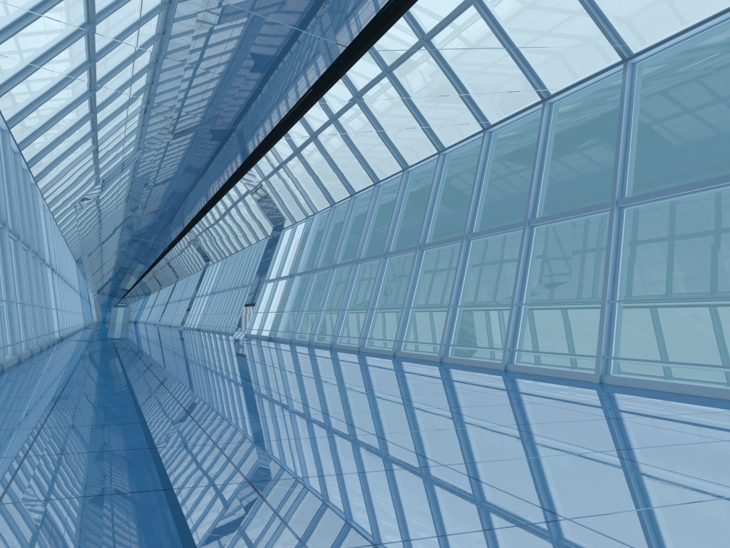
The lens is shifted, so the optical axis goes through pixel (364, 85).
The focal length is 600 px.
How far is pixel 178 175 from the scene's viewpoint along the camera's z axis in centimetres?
1391

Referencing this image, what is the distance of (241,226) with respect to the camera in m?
22.8

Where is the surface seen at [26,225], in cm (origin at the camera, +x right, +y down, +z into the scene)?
(-801, 330, 1428)

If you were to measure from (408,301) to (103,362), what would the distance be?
19.9 feet

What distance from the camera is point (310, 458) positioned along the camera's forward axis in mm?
3243

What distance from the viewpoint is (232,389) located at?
6.33 metres

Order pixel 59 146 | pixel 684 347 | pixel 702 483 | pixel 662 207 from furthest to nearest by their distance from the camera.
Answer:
pixel 662 207
pixel 684 347
pixel 59 146
pixel 702 483

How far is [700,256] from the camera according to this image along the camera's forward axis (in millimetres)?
48077

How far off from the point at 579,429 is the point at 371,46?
13.5 feet

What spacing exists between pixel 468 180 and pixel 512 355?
33272 mm

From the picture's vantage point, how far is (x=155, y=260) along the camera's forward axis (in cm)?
3366

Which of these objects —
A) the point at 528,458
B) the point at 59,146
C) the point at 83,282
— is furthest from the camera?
the point at 83,282

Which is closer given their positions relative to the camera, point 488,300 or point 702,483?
point 702,483

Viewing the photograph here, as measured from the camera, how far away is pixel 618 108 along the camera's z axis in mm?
51430

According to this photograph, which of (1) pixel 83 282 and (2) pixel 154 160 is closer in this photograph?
(2) pixel 154 160

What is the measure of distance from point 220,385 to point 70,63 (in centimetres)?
504

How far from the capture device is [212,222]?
1998 centimetres

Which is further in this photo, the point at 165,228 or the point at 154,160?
the point at 165,228

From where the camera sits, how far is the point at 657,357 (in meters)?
43.8

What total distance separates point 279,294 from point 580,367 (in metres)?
27.9

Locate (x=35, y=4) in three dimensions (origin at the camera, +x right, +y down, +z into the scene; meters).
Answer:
(-4.01, -0.99, 7.34)

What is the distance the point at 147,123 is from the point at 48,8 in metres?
3.76

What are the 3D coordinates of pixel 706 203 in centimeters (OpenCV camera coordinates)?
(2824, 974, 4986)
